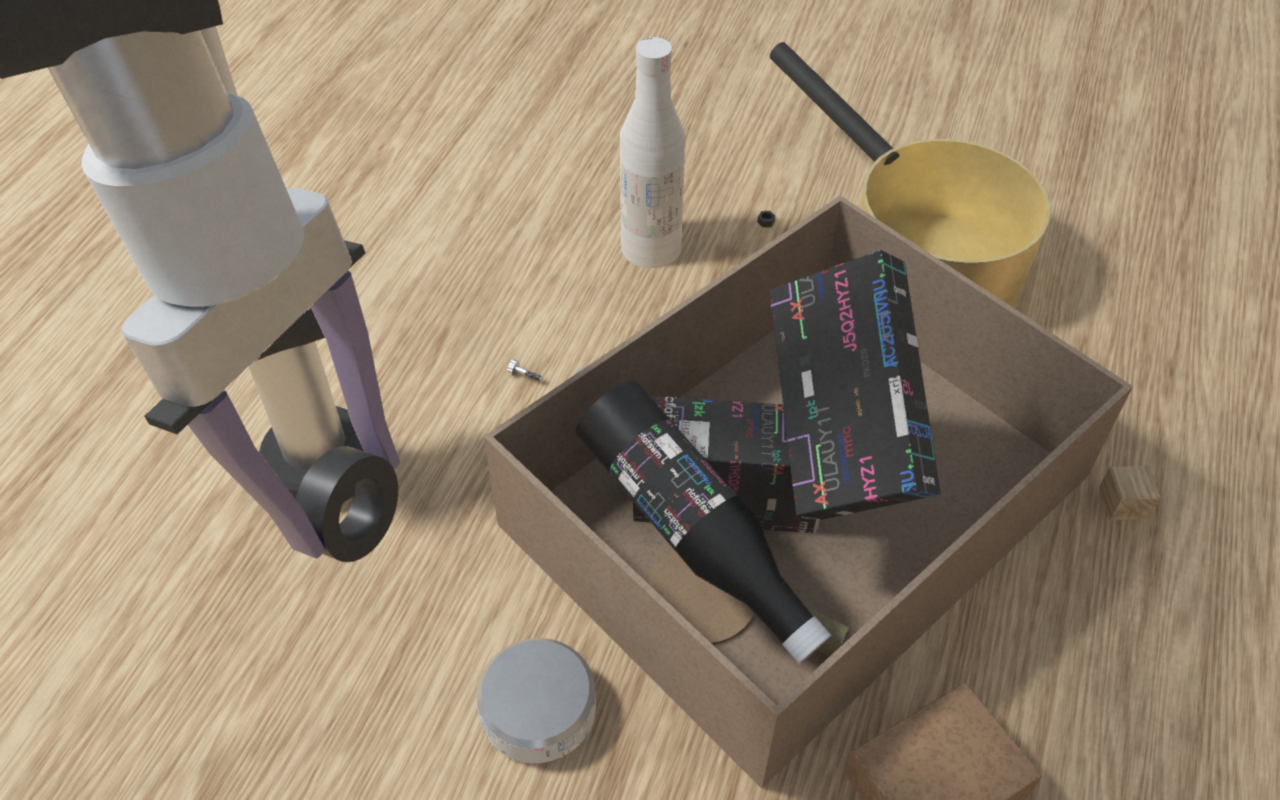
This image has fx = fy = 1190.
1. Report the depth value at the spot at pixel 412,287. (Unit: mm)
Around 1153 millimetres.
2. Of the bolt @ 523,371 and the bottle @ 695,511, which sits deeper in the scene?
The bolt is further.
3. At what distance from the camera does the box @ 853,389 appear (mm)?
About 856 millimetres.
4. Where along the depth axis is the spot at pixel 611,192, counting from the camera (mm)?
The depth is 1241 millimetres.
5. How far is the spot at pixel 639,80 from me, looking through this camera (mm)?
Looks like 1026 millimetres.
6. What's the camera depth reading for the spot at pixel 634,545 (mm)?
About 965 millimetres from the camera.
7. depth of the spot at pixel 725,317
(Unit: mm)
Roughly 1033 millimetres.
